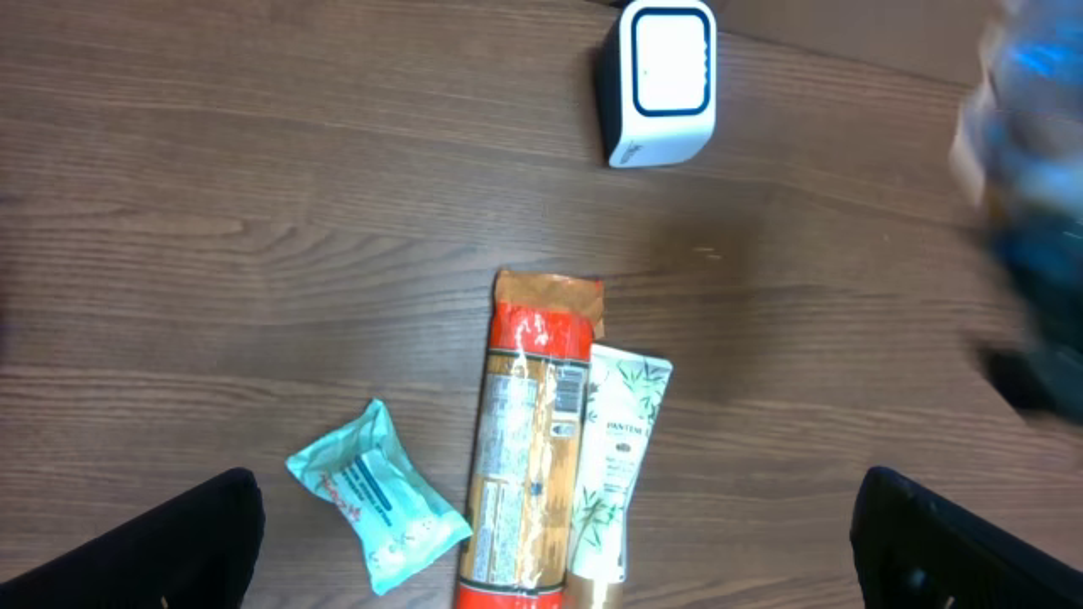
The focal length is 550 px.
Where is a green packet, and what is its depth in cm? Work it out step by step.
Position in the image: (356, 471)
Edge pixels: (332, 431), (426, 566)
Apparent size = √((426 − 332)² + (566 − 431)²) = 165 px
Real size ≈ 12.6 cm
Distance = focal length × real size / apparent size = 550 × 12.6 / 165 = 42.0 cm
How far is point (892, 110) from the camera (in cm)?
61.0
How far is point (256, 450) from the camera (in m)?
0.42
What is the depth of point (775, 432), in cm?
53.2
